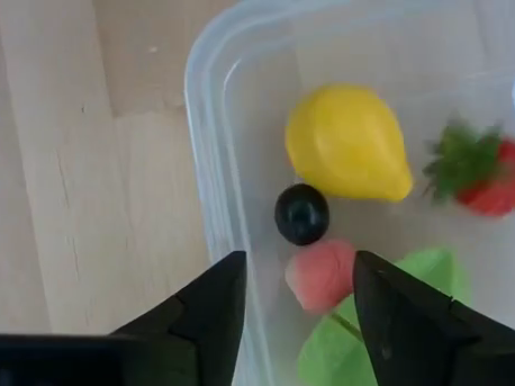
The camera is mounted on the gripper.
- You're trying to reach the lemon at column 346, row 143. Move left or right?
- Right
- How far off is the pink berry at column 319, row 276 from the hand's fingertips? No need to be exact.
- 4 cm
- The lemon at column 346, row 143: how far in front of the fingers, along the direction the hand points? No need to be exact.
- 4 cm
